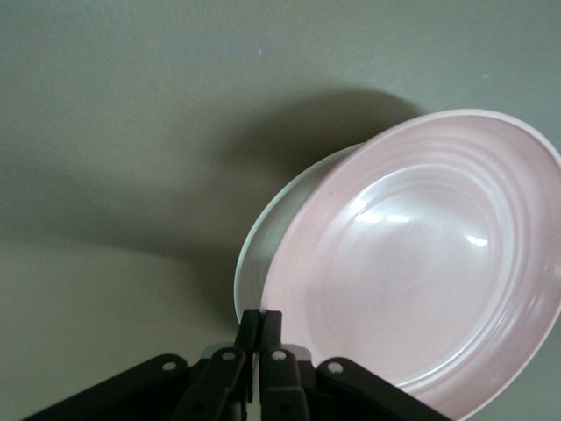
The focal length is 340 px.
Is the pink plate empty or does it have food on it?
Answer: It is empty.
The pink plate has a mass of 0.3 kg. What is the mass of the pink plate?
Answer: 0.3 kg
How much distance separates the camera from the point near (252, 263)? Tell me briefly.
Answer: About 0.203 m.
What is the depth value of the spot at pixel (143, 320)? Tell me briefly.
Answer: Approximately 0.235 m.
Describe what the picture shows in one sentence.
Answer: A black gripper is at the edge of a shiny pink plate that overlaps a paler plate, with a plain grey-green surface behind them.
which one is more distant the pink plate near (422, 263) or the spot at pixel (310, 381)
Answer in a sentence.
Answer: It's the pink plate near (422, 263).
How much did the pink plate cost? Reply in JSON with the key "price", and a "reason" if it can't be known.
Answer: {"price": null, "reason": "The photo does not show what the plate cost."}
